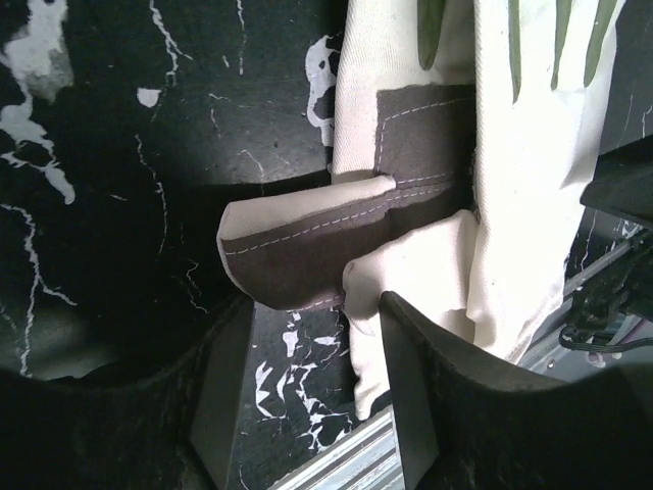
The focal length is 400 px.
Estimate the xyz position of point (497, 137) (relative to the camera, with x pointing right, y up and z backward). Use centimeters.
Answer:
(6.6, 4.1, -14.6)

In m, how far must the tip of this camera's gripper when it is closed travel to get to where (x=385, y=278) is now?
0.03

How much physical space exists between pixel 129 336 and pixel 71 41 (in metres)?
0.09

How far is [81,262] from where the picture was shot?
0.12 meters

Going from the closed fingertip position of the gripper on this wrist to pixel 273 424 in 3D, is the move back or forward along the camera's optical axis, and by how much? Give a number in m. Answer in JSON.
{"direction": "forward", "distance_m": 0.041}

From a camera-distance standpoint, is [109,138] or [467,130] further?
[467,130]

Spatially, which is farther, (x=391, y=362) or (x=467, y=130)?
(x=467, y=130)

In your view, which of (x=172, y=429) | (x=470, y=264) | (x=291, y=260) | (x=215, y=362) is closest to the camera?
(x=172, y=429)

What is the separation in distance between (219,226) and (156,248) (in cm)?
2.1

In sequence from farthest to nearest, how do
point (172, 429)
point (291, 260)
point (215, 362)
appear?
point (291, 260)
point (215, 362)
point (172, 429)

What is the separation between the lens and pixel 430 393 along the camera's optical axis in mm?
78

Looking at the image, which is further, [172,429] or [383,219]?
[383,219]

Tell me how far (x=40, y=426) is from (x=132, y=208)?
0.09 m

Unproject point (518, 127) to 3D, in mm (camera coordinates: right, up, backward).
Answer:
(83, 50, -164)

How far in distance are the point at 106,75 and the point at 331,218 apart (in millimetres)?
82

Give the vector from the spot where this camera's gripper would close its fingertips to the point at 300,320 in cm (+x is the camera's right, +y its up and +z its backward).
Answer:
(-0.7, -1.2, -2.4)

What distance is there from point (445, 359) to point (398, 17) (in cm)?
11.1

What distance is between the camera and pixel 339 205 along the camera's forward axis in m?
0.15

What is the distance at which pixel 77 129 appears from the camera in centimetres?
10.3

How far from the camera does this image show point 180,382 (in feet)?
0.23

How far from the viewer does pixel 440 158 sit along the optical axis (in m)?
0.16

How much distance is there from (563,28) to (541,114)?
0.03m

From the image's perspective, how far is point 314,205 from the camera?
0.14 meters

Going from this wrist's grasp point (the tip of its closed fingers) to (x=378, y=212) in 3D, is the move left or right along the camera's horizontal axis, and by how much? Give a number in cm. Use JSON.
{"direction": "right", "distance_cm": 2.4}

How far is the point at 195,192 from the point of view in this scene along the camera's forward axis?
0.13m

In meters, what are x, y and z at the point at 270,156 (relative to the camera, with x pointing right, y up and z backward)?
(-0.016, 0.031, -0.136)

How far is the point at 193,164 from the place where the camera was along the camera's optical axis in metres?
0.12
